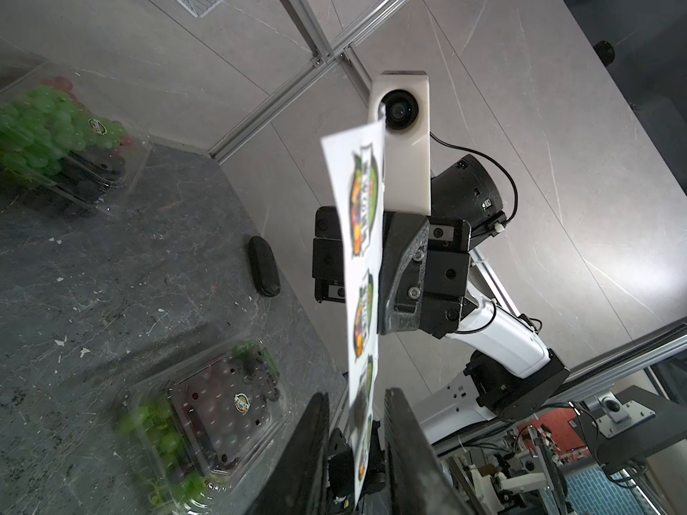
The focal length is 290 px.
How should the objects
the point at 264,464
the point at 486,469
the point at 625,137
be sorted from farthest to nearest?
1. the point at 486,469
2. the point at 625,137
3. the point at 264,464

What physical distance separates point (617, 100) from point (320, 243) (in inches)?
34.51

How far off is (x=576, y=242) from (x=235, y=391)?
0.82m

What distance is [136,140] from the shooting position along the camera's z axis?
478 millimetres

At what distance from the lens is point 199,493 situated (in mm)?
336

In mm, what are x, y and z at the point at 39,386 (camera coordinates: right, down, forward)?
(-301, 119, 306)

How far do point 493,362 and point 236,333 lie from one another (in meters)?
0.45

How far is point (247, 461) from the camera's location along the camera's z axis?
37.2 cm

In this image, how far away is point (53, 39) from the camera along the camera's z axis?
1.355 feet

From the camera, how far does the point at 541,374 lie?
38.4 centimetres

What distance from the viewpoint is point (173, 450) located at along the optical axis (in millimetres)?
337

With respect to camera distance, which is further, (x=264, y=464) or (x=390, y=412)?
(x=264, y=464)

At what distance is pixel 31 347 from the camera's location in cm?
31.4

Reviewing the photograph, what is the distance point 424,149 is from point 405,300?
8.1 centimetres

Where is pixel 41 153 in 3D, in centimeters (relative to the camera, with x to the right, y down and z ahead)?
(-35.7, -11.6, 35.5)

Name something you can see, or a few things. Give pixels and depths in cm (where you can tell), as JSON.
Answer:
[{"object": "green-grape box", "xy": [44, 129], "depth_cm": 35.4}, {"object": "sheet", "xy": [361, 250]}]

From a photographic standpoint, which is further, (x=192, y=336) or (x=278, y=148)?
(x=278, y=148)

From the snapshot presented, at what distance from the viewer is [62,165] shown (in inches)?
14.68
